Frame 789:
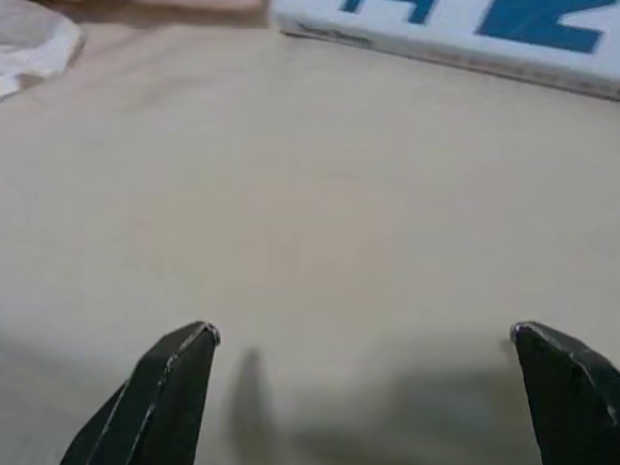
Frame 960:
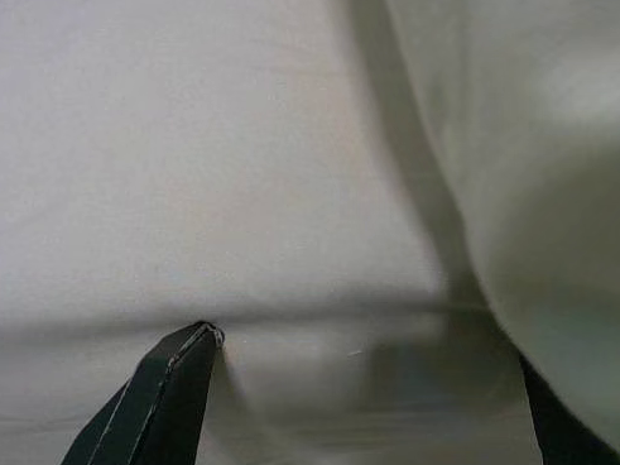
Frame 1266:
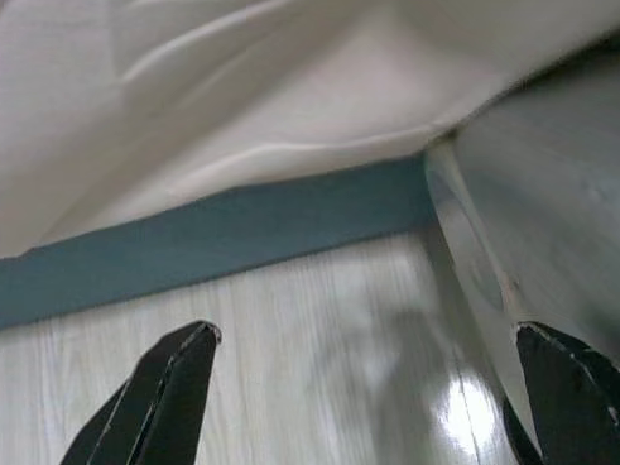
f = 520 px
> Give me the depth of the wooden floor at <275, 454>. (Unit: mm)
443 mm
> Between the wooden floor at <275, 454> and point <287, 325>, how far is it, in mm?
112 mm
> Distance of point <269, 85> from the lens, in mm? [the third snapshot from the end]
206 mm
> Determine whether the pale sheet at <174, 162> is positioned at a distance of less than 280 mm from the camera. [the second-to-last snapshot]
Yes
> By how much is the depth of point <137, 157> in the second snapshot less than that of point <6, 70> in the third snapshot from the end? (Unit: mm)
142 mm
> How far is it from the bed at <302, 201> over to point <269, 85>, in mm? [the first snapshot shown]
61 mm
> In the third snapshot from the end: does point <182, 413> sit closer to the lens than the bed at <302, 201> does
Yes
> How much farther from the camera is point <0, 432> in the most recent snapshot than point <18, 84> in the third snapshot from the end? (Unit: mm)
248 mm
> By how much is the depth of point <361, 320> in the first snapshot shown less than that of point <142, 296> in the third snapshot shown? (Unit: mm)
363 mm
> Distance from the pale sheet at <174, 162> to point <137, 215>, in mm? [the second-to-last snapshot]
16 mm
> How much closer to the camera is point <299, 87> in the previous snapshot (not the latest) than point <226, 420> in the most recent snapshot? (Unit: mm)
334 mm
